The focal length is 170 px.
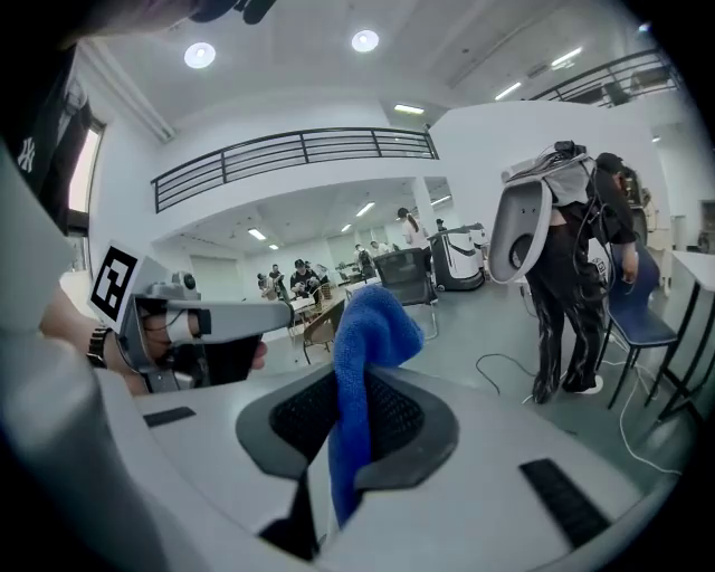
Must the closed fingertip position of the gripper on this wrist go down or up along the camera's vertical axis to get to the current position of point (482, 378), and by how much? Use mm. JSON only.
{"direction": "down", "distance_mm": 684}

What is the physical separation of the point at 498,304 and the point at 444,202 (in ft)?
17.803

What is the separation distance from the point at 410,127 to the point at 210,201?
4943mm

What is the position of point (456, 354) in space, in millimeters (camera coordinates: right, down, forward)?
(928, 682, 1361)

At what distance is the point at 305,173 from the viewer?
2.626 m

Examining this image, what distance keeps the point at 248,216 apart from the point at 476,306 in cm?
474.9

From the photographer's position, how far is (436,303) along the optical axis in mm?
2618

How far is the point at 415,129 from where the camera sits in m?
3.494

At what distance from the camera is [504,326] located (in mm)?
1440

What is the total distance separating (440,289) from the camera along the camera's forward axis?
9.989 feet

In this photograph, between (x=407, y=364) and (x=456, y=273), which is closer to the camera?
(x=407, y=364)

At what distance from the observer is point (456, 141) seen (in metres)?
2.752

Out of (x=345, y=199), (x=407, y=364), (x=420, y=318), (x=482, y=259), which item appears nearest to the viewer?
(x=407, y=364)

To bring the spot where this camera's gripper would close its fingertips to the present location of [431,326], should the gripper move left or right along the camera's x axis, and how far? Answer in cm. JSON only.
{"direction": "right", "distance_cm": 94.7}

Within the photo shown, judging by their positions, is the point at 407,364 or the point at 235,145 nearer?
the point at 407,364

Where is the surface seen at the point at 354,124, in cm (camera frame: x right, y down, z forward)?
(-3.3, -350.1, 297.0)

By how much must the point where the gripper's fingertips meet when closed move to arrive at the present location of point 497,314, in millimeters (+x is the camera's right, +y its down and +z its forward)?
(1734, 354, 1584)

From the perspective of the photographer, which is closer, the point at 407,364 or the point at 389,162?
the point at 407,364

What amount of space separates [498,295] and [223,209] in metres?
4.618

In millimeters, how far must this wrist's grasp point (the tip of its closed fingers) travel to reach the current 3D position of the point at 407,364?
1615

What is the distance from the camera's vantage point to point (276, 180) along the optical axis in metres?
2.497

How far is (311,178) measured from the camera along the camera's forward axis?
2.661m

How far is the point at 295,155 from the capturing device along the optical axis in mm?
2676

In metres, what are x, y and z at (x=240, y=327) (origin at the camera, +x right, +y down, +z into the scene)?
(-0.090, 0.036, 0.114)

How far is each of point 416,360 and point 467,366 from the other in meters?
0.472

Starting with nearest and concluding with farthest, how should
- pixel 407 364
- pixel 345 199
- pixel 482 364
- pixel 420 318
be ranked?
pixel 482 364 < pixel 407 364 < pixel 420 318 < pixel 345 199

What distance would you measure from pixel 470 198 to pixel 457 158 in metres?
0.979
